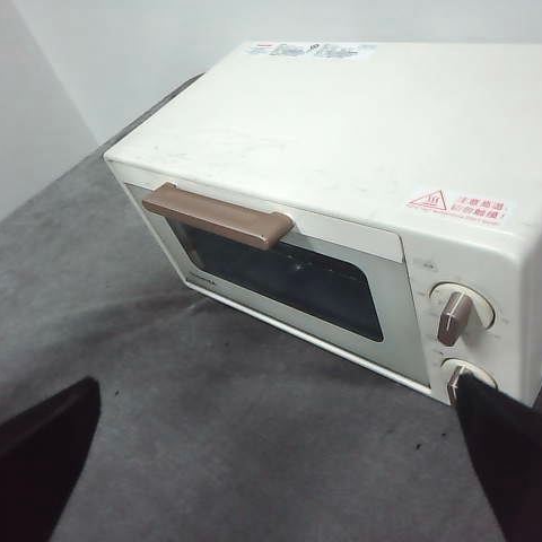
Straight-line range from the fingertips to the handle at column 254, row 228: twenty-two centimetres.
